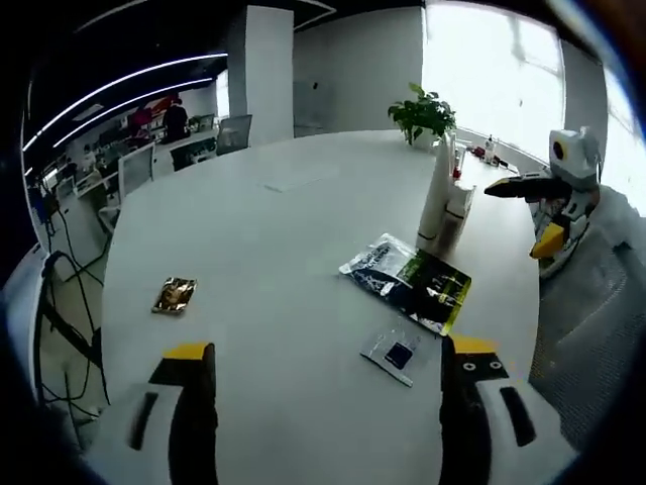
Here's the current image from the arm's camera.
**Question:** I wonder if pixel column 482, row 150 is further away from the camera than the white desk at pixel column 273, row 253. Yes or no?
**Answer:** yes

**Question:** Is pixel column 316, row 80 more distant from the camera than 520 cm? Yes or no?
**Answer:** no

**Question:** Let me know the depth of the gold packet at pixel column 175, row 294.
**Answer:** 23.0 cm

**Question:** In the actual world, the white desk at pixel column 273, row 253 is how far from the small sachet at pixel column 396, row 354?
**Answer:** 21.4 cm

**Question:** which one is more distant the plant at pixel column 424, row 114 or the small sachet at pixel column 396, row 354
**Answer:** the plant

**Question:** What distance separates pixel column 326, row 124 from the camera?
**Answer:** 299.4 cm

